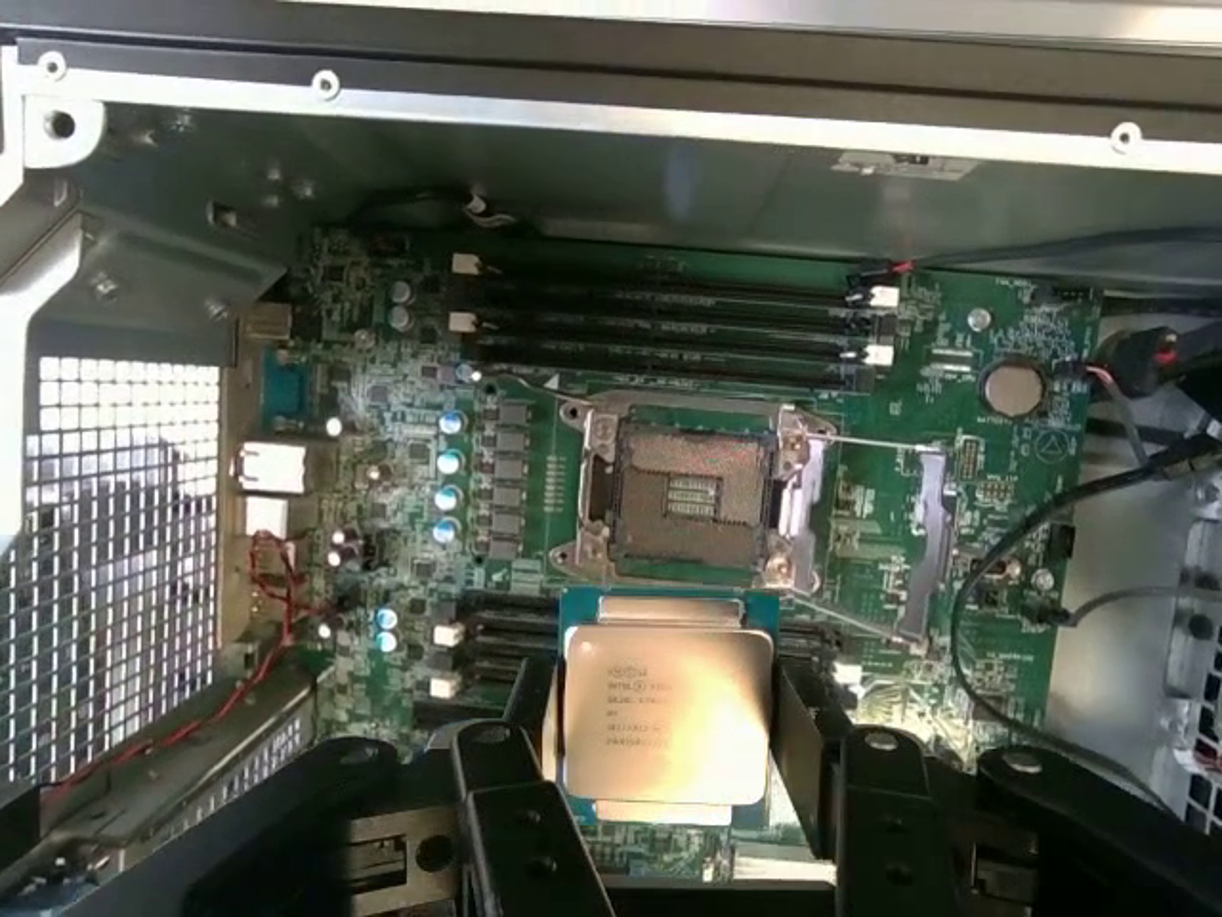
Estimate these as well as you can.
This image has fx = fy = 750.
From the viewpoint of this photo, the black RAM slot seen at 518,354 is 28.7 centimeters away.
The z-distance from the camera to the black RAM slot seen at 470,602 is 29.3 centimeters.
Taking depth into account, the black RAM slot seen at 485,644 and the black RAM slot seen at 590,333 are 12.7 centimeters apart.
